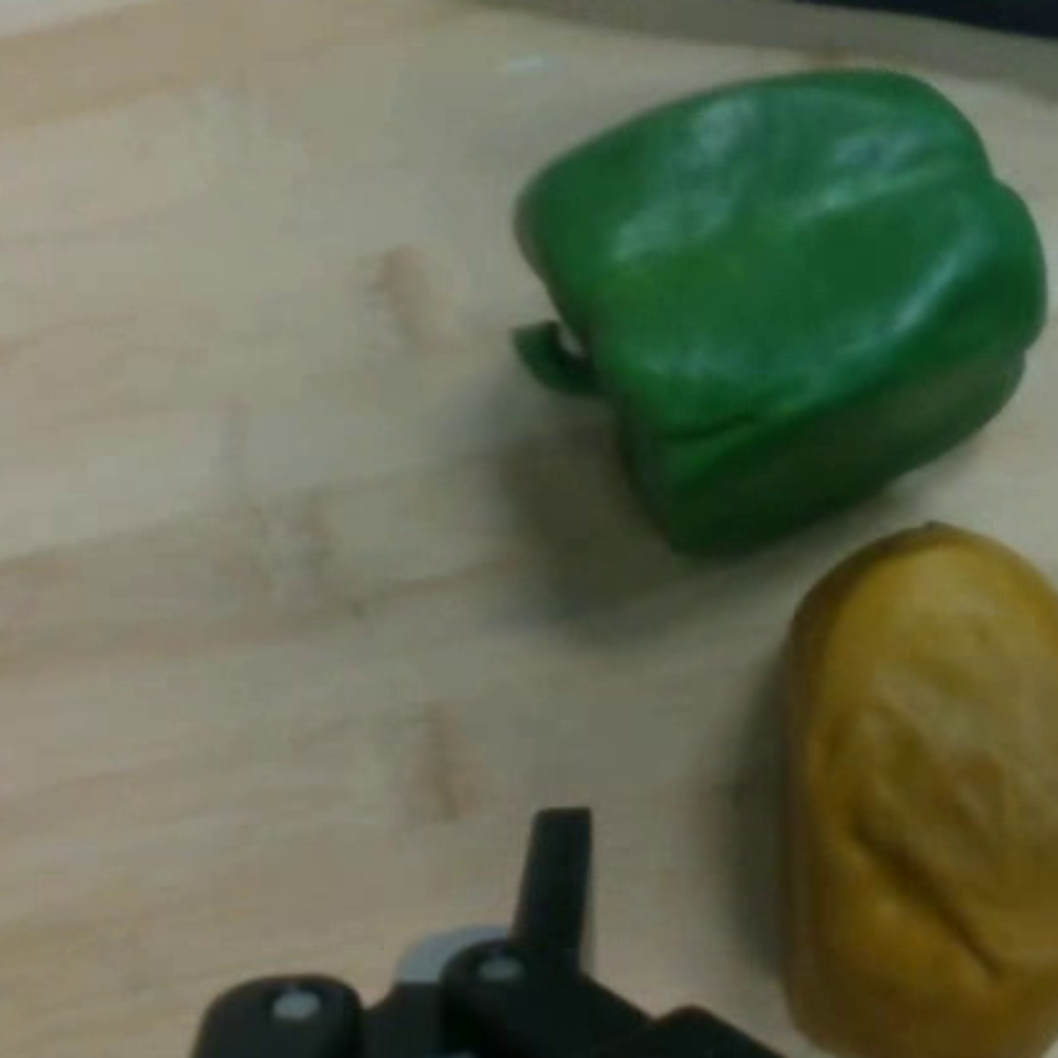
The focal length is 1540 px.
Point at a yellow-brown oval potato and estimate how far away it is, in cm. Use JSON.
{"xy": [949, 782], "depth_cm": 23.1}
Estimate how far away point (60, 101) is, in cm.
34.1
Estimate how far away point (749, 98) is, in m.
0.256
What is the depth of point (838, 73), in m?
0.264
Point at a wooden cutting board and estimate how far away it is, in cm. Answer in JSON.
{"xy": [157, 480], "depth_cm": 31.8}
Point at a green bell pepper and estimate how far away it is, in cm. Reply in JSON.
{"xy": [785, 285], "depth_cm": 24.9}
